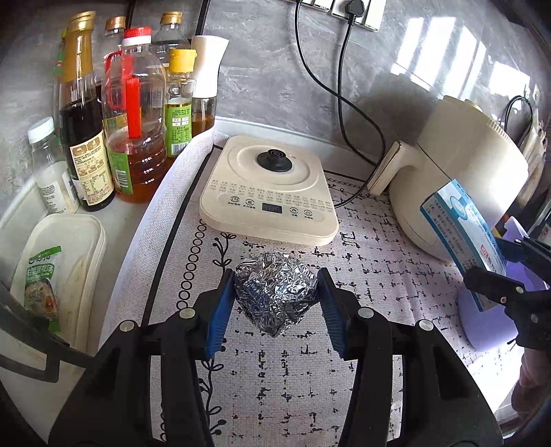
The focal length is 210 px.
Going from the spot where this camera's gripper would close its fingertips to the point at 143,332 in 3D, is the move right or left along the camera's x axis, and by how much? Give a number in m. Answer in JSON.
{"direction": "left", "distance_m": 0.054}

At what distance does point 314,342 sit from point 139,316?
0.534 feet

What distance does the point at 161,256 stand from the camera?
198 mm

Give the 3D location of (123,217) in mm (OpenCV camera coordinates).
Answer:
(-190, -4, 216)

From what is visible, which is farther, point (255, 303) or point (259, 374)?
point (259, 374)

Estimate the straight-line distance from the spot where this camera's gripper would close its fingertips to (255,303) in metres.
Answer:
0.03

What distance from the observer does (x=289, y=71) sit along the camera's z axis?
300 mm

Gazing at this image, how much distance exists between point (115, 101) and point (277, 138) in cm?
29.2

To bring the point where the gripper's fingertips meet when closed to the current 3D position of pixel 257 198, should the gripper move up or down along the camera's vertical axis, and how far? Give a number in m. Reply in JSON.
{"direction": "up", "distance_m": 0.061}

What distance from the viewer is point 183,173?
10.43 inches

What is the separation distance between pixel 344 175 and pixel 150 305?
0.40m

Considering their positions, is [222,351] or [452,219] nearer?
[452,219]

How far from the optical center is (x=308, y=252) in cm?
25.2

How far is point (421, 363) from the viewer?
4.5 cm

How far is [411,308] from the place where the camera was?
0.724ft

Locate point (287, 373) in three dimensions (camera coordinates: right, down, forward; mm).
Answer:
(11, 132, 148)

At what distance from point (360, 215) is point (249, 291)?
280 millimetres

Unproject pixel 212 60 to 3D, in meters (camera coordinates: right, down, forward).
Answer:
(-0.090, -0.232, 0.231)

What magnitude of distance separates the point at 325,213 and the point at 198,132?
231mm

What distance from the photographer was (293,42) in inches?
10.22

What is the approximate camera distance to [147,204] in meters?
0.24

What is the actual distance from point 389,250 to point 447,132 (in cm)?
21.1

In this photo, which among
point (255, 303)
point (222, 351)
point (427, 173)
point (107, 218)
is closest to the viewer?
point (255, 303)

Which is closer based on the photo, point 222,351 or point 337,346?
point 337,346

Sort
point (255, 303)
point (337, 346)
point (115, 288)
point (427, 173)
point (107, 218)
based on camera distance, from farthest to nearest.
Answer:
point (427, 173)
point (107, 218)
point (115, 288)
point (255, 303)
point (337, 346)

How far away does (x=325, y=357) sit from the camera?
0.538ft

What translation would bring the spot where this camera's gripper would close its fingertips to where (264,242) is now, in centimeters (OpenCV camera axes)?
(-1.2, -0.9, 11.6)
